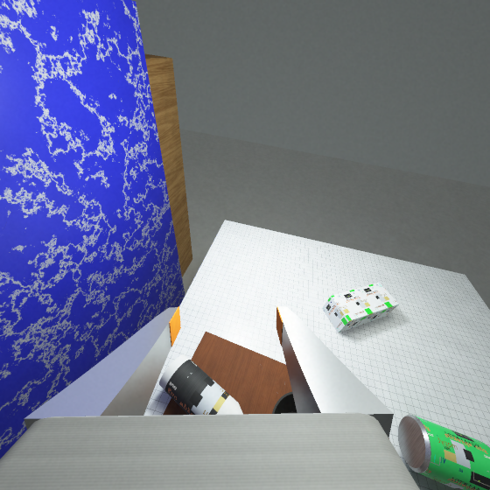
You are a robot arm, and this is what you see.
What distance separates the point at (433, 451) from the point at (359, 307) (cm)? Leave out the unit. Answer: 24.2
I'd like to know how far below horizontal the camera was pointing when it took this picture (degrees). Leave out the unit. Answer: 43
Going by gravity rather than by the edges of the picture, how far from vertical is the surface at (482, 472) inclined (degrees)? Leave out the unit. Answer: 68
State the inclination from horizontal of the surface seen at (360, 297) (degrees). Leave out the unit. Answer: 0
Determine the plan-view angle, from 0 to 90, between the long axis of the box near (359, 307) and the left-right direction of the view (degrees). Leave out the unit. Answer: 19
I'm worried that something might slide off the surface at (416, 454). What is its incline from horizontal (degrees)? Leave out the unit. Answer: 90
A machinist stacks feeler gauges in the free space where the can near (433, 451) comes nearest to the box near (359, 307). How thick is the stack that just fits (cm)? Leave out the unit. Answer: 17.0
